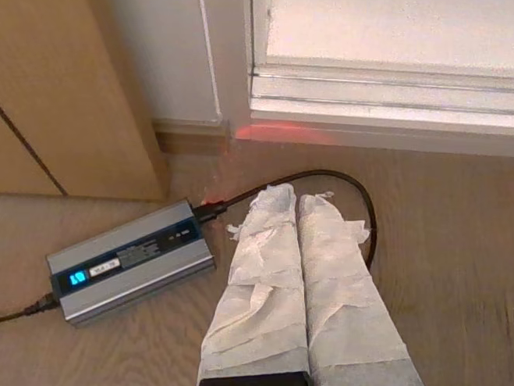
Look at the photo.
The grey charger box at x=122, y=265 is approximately 11.2 cm in width.
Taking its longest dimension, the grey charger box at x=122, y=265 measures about 22.7 cm.
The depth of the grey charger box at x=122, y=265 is 73.8 cm.
